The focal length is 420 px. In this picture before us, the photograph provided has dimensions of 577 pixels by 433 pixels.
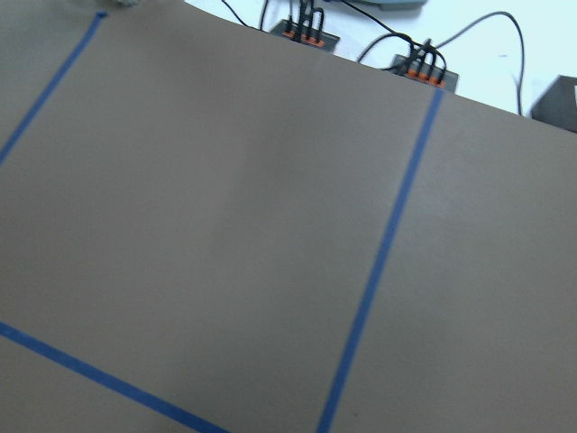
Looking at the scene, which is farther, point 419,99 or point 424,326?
point 419,99

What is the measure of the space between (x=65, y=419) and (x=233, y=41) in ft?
1.363

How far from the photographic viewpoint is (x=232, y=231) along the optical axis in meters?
0.404

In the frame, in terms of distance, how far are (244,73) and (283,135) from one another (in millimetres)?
92

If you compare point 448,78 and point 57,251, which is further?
point 448,78

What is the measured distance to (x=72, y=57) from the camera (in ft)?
1.577

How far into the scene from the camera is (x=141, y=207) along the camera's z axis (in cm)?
41.3

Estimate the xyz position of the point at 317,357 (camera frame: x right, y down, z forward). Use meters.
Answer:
(0.024, 0.124, 0.361)

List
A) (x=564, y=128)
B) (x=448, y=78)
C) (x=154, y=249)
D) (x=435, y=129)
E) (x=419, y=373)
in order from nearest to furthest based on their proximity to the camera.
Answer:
(x=419, y=373), (x=154, y=249), (x=435, y=129), (x=564, y=128), (x=448, y=78)

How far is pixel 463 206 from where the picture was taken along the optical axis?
1.351ft

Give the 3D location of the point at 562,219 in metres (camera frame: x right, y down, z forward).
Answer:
(0.266, 0.004, 0.406)

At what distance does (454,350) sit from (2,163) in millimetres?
480

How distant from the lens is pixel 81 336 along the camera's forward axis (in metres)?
0.370

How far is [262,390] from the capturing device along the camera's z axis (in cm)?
35.2

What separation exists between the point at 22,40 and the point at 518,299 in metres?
0.607

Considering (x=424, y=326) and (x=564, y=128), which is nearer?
(x=424, y=326)

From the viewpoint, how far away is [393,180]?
1.385ft

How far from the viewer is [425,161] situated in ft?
1.411

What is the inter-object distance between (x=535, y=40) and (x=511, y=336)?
476 mm

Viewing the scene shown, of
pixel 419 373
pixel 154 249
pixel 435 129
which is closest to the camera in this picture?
pixel 419 373

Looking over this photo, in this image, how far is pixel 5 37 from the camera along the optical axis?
0.493 meters

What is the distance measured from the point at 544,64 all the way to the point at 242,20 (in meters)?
0.446

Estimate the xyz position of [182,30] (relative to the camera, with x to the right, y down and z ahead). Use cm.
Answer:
(-12.6, -21.8, 49.2)
